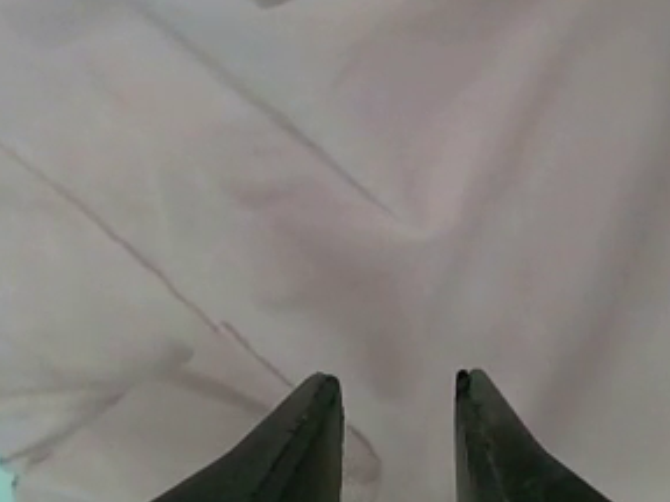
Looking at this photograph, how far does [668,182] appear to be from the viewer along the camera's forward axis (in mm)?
218

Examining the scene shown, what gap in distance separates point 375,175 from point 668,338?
0.088m

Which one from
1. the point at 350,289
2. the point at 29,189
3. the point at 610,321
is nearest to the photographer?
the point at 610,321

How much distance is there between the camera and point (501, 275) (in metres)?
0.235

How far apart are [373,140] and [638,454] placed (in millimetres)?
107

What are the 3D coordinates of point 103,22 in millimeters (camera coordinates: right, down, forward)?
(-68, -68, 283)

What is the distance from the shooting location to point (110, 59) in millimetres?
283

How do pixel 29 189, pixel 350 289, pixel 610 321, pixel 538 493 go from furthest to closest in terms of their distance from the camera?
1. pixel 29 189
2. pixel 350 289
3. pixel 610 321
4. pixel 538 493

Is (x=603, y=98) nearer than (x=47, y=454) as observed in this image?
Yes

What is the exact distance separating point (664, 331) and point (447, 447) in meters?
0.064

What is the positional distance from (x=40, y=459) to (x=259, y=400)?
69 mm

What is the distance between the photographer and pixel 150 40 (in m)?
0.277

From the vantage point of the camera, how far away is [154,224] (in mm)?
277

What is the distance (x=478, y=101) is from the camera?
0.780ft

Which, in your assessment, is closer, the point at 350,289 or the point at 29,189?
the point at 350,289

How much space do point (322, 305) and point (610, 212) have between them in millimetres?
82

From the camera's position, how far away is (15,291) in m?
0.289

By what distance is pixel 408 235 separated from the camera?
0.806ft

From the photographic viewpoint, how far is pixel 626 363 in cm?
22.2

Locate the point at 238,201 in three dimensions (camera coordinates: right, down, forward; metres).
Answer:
(-0.027, -0.014, 0.266)

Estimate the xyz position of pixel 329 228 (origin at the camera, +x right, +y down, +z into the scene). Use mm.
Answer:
(-1, -6, 255)

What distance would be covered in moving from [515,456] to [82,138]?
215mm

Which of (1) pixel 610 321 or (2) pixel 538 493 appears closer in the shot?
(2) pixel 538 493
